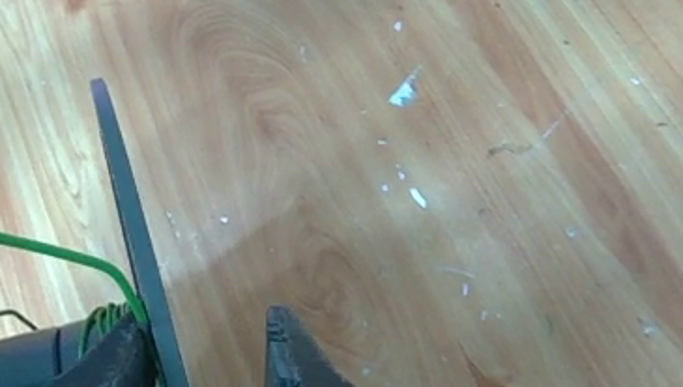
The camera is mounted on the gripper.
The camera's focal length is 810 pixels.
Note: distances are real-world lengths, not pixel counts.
Tell me how far it is between the spot at [552, 141] and the spot at [330, 257]. 9.0 cm
Which is the more faraway one, the spot at [21, 260] or the spot at [552, 141]? the spot at [21, 260]
I'd like the distance from the camera to the spot at [627, 180]. 28.4 cm
Give the depth of the spot at [515, 275] relative to the camera. 28.6 cm
Could you work out the distance between the spot at [571, 376] and the spot at [21, 260]? 23.6 cm
Find the depth of the spot at [571, 376]. 27.2 cm
i need the depth for the spot at [330, 257] 30.8 cm
Camera-to-spot at [478, 223] range? 29.4 cm
